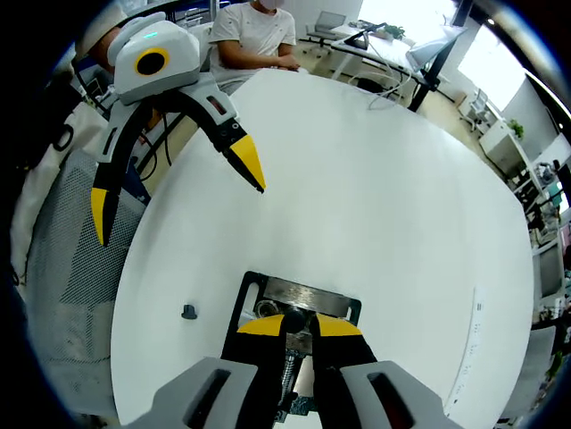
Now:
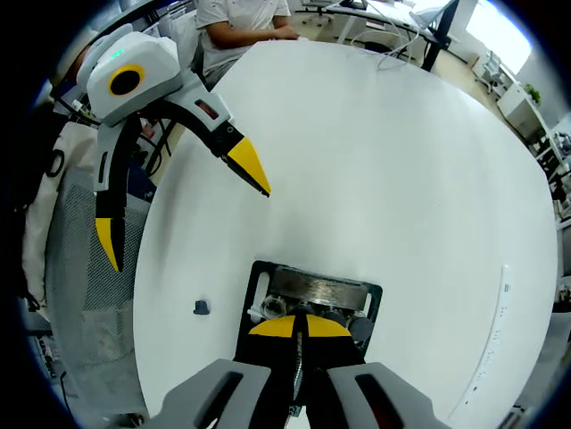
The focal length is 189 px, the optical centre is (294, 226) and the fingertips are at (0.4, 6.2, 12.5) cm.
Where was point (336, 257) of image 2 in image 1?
[322, 271]
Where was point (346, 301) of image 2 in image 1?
[331, 308]
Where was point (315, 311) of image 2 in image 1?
[304, 315]
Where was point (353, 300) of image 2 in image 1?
[338, 308]
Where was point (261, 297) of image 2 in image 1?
[250, 305]
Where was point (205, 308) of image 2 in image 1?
[192, 313]
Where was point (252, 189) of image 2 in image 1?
[247, 190]
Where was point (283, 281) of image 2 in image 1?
[275, 288]
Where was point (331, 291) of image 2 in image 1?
[318, 299]
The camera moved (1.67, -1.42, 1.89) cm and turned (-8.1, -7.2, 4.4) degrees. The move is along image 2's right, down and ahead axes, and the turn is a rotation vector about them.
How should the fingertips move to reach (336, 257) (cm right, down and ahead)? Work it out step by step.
In image 1: (322, 271)
Lens distortion: small
Corrected for the turn = (322, 271) rotated by (8.1, 7.2, -4.4) degrees = (348, 241)
Parallax in y = 241 - 257 = -16 px
Pixels from centre = 241 - 226 = 15 px
Depth = (focal length * move down - pixels from centre * move ahead) / parallax = (189 * (-1.42) - 15 * 1.89) / (-16) = (-268.38 - 28.35) / (-16) = -296.73 / (-16) = 18.5 cm
Right of the camera = (x - centre x) * depth / focal length = (336 - 294) * 18.5 / 189 = 4.1 cm
Down from the camera = (y - centre y) * depth / focal length = (257 - 226) * 18.5 / 189 = 3.0 cm
From the fingertips = (right, down, depth) - fingertips = (4.1, 3.0, 18.5) - (0.4, 6.2, 12.5) = (3.7, -3.2, 6.0) cm
Between the fingers? no
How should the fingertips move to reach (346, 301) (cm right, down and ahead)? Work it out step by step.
In image 1: (331, 308)
Lens distortion: small
Corrected for the turn = (331, 308) rotated by (8.1, 7.2, -4.4) degrees = (359, 276)
Parallax in y = 276 - 301 = -25 px
Pixels from centre = 276 - 226 = 50 px
Depth = (focal length * move down - pixels from centre * move ahead) / parallax = (189 * (-1.42) - 50 * 1.89) / (-25) = (-268.38 - 94.5) / (-25) = -362.88 / (-25) = 14.5 cm
Right of the camera ~ 4.3 cm
Down from the camera ~ 6.2 cm
From the fingertips = (right, down, depth) - fingertips = (4.3, 6.2, 14.5) - (0.4, 6.2, 12.5) = (3.9, 0.0, 2.0) cm
Between the fingers? no
